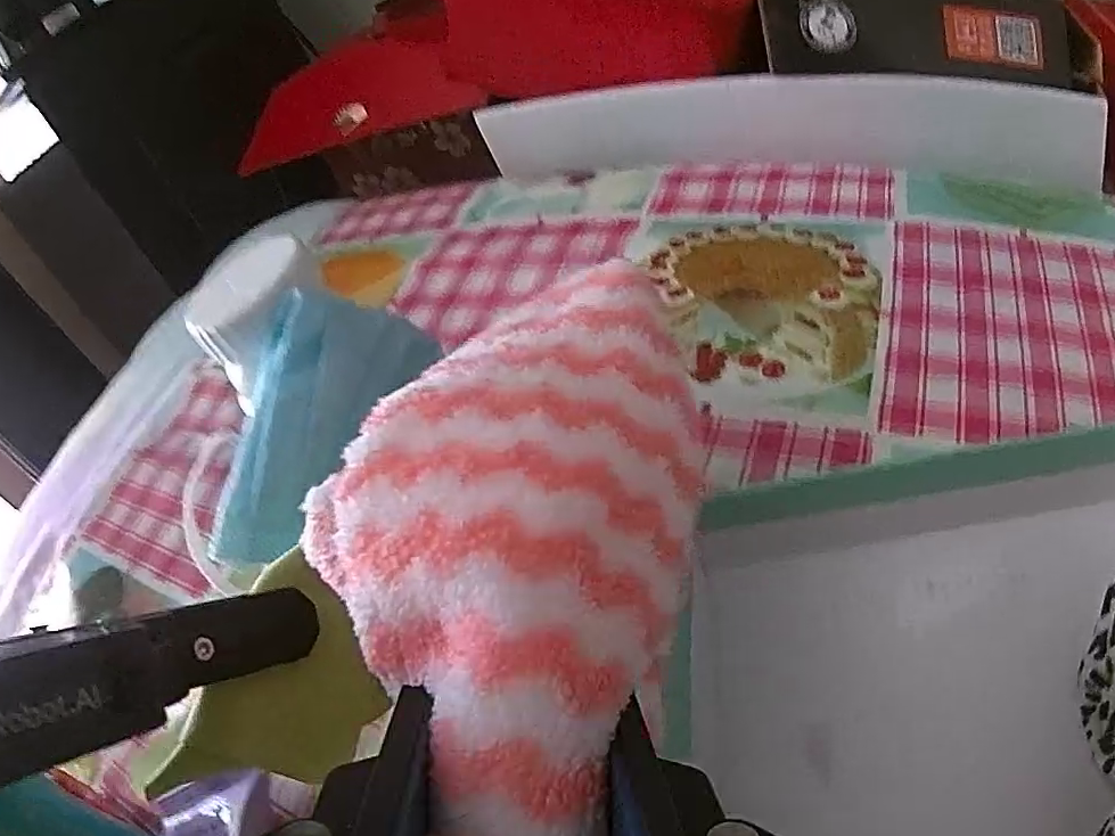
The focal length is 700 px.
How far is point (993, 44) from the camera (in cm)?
23.9
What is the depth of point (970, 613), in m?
0.160
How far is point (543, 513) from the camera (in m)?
0.113
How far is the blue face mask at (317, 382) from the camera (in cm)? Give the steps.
True span ~ 8.4 cm
Opposite edges: (217, 515), (374, 309)
Span in the image = sqrt((374 - 217)**2 + (515 - 309)**2) = 259 px
Depth = focal length * true span / span in the image = 700 * 8.4 / 259 = 22.7 cm
